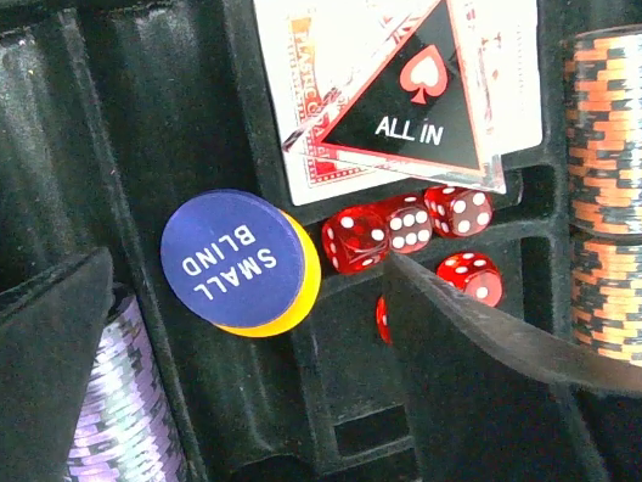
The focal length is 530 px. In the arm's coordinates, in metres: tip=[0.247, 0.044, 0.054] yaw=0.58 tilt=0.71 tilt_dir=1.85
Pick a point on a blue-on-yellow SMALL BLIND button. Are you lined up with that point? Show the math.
Blue-on-yellow SMALL BLIND button: at (234, 258)
Going straight down, the gripper lands at: (236, 246)
Offset right in the image ≈ -0.001 m
Offset up in the image ≈ -0.004 m
Image right, in the arm's axes = (cos(yaw), sin(yaw)) = (cos(0.58), sin(0.58)) = (0.836, 0.548)
Image up, in the arm's axes = (-sin(yaw), cos(yaw)) = (-0.548, 0.836)
Move = offset right × image right + offset up × image up = -0.001 × (0.836, 0.548) + (-0.004) × (-0.548, 0.836) = (0.001, -0.004) m
Target = tip + move = (0.247, 0.044) + (0.001, -0.004) = (0.248, 0.040) m
Length of the move = √(0.001² + (-0.004)²) = 0.004 m
Lined up (within 0.02 m)? 0.004 < 0.02, so yes
